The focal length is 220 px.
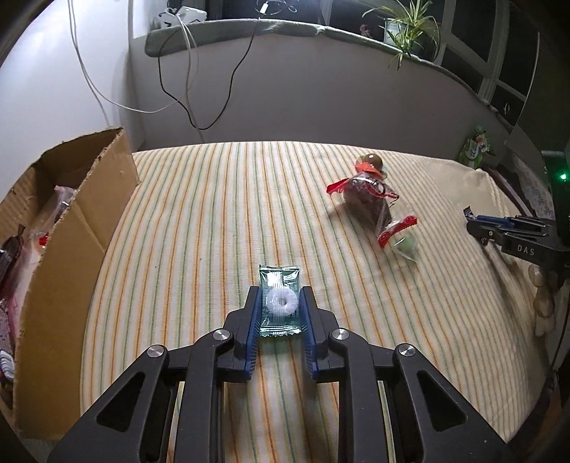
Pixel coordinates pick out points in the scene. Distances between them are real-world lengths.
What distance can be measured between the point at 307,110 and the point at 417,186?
0.413 metres

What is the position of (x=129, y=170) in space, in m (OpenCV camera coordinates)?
(-0.146, -0.064, 0.168)

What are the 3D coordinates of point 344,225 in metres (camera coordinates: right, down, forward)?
(0.053, -0.009, 0.176)

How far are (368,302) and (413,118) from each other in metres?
0.709

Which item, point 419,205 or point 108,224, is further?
point 419,205

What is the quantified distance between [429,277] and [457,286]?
0.036m

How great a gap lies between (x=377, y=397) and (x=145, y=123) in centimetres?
68.2

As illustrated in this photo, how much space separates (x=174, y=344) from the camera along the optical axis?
0.345ft

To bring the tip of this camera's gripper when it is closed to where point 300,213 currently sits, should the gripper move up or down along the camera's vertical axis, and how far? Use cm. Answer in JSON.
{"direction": "up", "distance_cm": 5.4}

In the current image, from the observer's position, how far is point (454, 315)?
0.421 ft

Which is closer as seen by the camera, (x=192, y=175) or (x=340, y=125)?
(x=192, y=175)

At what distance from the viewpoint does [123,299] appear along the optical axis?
11.6 cm

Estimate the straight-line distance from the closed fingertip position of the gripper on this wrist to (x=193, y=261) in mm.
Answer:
64

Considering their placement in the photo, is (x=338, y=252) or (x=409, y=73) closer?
(x=338, y=252)

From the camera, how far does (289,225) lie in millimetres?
171

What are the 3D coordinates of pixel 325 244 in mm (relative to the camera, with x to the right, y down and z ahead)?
(34, 6, 163)

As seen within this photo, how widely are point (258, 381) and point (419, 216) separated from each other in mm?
210

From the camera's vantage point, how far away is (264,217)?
17.4 centimetres

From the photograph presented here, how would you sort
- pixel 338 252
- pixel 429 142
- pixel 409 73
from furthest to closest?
pixel 429 142 > pixel 409 73 > pixel 338 252

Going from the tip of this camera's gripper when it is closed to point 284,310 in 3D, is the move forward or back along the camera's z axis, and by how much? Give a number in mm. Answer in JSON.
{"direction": "back", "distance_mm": 20}

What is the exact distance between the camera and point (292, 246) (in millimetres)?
159

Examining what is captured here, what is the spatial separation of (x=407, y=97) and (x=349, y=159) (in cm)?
51.2

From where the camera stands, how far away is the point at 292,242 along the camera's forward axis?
16.1 cm

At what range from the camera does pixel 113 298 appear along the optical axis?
4.51 inches

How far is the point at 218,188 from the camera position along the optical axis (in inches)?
7.51

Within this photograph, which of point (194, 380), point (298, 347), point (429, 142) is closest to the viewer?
point (194, 380)

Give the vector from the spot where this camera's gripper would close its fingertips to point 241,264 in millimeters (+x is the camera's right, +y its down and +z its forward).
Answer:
(-27, -16, 15)
